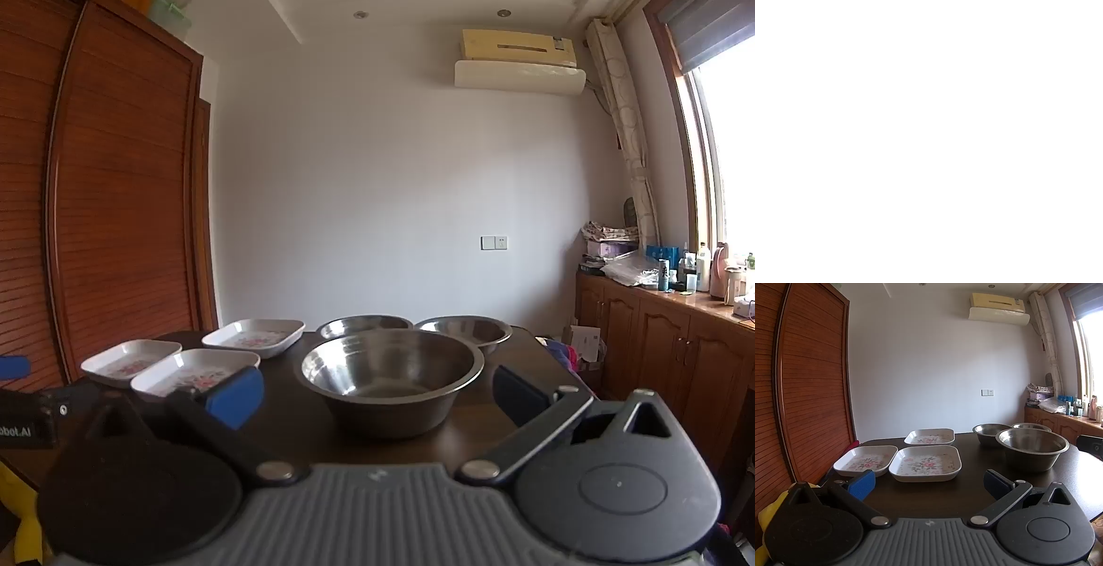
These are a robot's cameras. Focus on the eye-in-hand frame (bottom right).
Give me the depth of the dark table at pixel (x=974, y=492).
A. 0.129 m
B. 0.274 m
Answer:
B
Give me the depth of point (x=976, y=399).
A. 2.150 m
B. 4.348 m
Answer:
A
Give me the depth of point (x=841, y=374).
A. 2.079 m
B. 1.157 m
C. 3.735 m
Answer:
B
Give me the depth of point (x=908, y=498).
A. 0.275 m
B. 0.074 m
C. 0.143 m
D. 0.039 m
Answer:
A
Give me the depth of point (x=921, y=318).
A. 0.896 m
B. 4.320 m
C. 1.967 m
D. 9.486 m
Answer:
C
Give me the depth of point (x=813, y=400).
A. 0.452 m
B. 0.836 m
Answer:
B
